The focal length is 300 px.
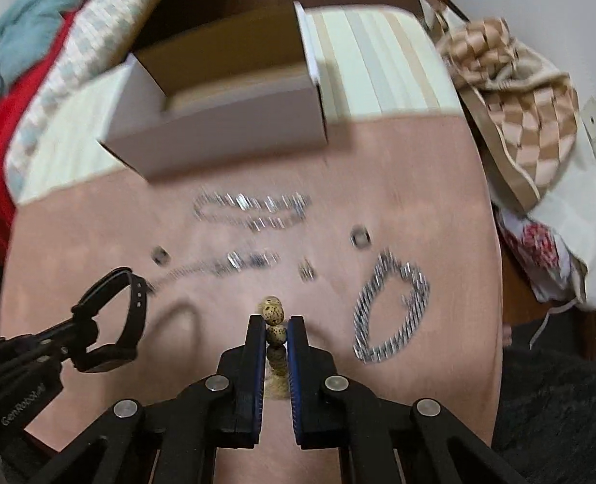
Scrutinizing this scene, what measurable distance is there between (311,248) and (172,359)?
13.8 cm

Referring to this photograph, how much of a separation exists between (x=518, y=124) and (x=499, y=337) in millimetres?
553

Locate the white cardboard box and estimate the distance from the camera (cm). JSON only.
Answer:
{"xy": [229, 127], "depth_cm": 21.6}

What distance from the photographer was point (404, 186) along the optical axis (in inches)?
8.60

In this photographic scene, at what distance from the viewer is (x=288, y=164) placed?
241 mm

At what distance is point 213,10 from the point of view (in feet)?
3.75

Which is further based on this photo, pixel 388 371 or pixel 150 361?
pixel 150 361

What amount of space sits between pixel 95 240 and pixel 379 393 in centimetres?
29.2

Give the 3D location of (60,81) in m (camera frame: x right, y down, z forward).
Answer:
(-0.462, -0.327, 0.386)

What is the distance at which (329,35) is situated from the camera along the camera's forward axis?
0.29 metres

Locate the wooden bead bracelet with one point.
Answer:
(273, 311)

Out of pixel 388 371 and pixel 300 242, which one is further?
pixel 300 242

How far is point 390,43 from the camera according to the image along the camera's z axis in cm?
26.4

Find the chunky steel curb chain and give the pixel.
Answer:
(391, 306)

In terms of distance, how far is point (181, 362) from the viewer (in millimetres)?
204

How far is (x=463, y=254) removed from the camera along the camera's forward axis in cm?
19.6

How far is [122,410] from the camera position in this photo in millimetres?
55

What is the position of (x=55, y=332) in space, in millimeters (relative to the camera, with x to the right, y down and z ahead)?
(-143, 54, 128)

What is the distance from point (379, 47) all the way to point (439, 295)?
0.851ft
